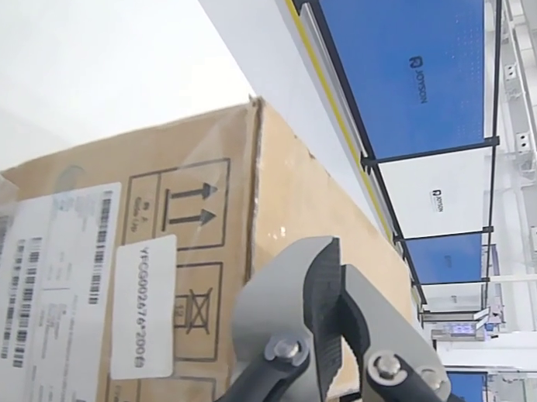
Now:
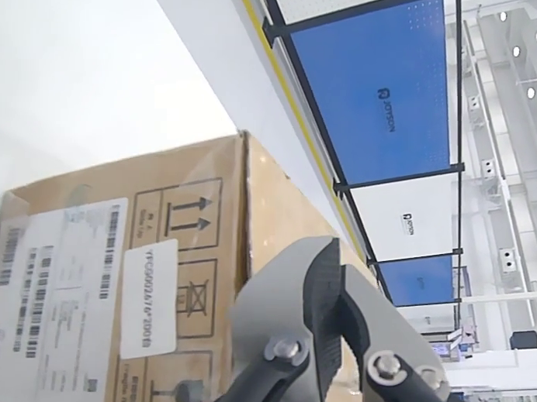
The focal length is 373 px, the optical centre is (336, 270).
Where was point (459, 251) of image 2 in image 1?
[489, 229]
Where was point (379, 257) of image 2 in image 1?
[406, 234]
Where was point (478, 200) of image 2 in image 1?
[511, 175]
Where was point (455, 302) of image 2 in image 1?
[483, 281]
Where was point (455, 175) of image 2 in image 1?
[489, 149]
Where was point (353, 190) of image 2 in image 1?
[381, 165]
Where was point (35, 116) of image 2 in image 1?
[29, 86]
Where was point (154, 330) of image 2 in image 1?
[148, 347]
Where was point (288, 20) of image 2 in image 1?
out of view
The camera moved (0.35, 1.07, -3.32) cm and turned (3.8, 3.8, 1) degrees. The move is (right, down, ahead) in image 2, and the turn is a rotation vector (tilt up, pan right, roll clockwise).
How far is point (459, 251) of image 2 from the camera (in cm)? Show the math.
Match in image 1: (489, 229)
Lens distortion: small
With the camera's turn undone = (489, 229) rotated by (-3.8, -3.8, -1) degrees = (460, 252)
Shift in x = 460 − 459 = 1 px, too small to triangulate
Depth ≈ 432.7 cm
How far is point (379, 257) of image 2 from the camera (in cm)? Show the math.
Match in image 1: (406, 234)
Lens distortion: small
With the camera's turn undone = (406, 234) rotated by (-3.8, -3.8, -1) degrees = (380, 258)
Shift in x = 380 − 379 = 1 px, too small to triangulate
Depth ≈ 458.4 cm
